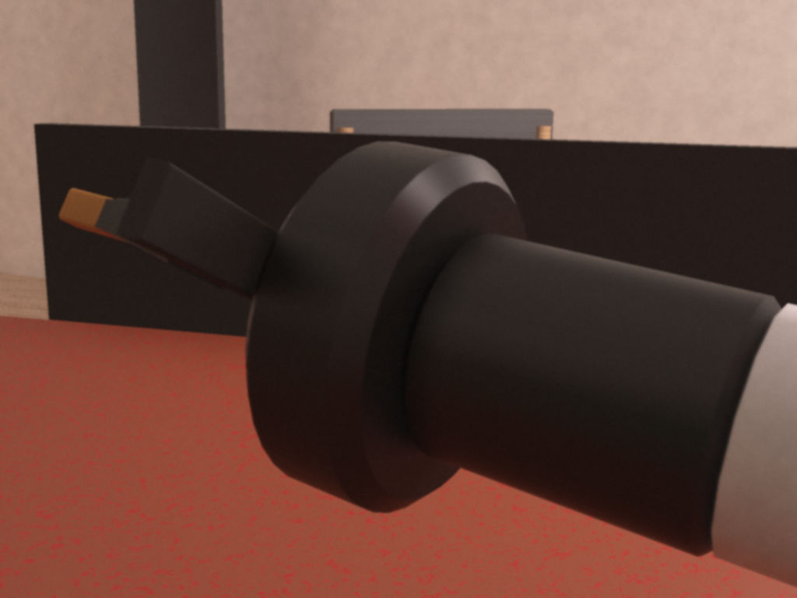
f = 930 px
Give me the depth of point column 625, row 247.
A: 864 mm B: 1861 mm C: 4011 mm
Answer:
A: 864 mm
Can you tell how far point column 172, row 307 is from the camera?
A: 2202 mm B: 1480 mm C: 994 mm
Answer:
C: 994 mm
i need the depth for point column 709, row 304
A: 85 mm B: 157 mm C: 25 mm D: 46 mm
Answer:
B: 157 mm
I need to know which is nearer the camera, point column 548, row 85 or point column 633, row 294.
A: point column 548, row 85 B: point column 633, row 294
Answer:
B: point column 633, row 294
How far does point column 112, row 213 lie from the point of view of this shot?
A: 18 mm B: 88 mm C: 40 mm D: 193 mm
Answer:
D: 193 mm
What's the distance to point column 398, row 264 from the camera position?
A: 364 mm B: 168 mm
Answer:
B: 168 mm
